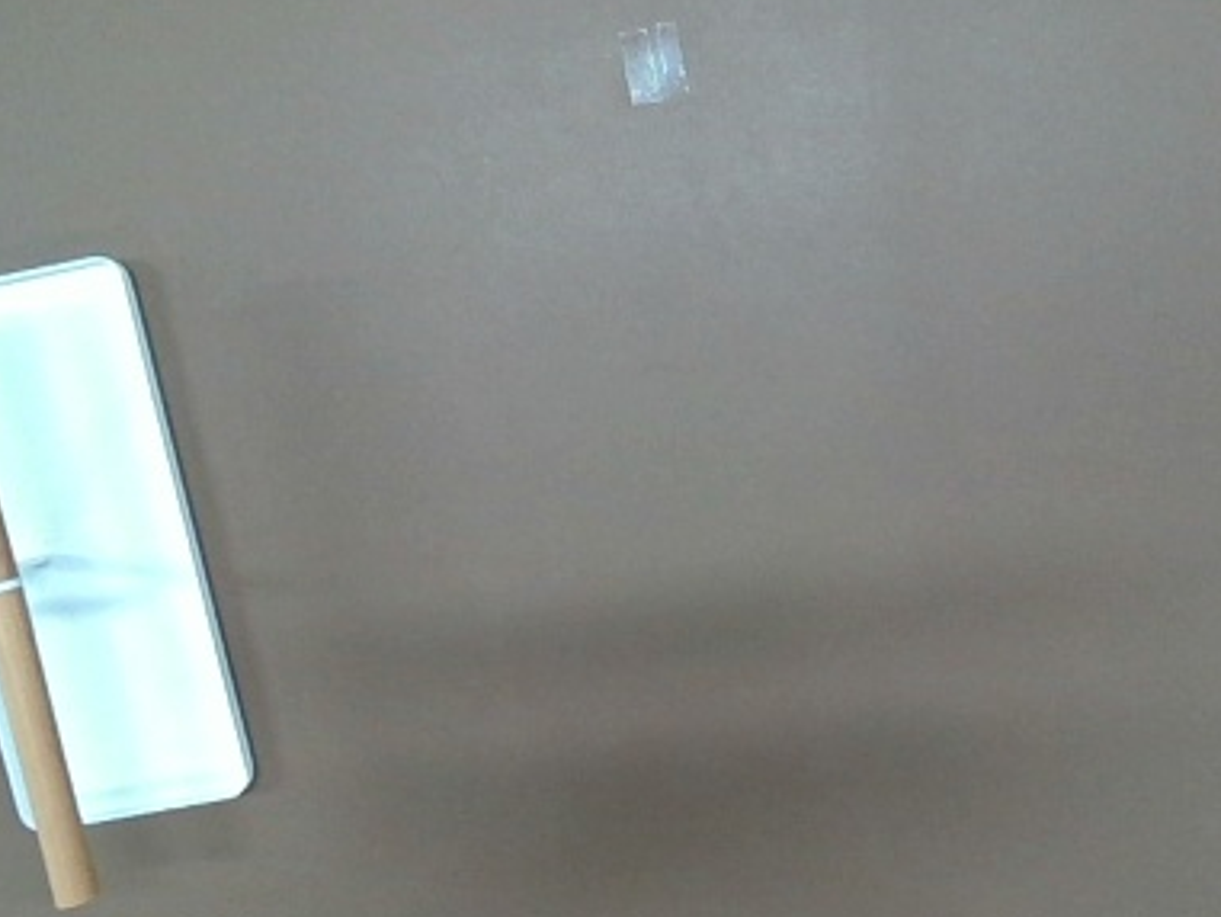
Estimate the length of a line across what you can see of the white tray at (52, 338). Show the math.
Actual size ≈ 24.0 cm
Edges: (33, 269), (169, 807)
Size in pixels = √((169 - 33)² + (807 - 269)²) = 555 px
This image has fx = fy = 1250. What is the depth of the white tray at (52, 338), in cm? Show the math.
Depth = focal length × actual size / size in pixels = 1250 × 24.0 / 555 = 54.1 cm
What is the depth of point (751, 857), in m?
0.55
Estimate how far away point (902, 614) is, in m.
0.53
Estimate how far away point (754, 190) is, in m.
0.51
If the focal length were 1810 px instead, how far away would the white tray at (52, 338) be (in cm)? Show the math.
Depth = focal length × actual size / size in pixels = 1810 × 24.0 / 555 = 78.3 cm
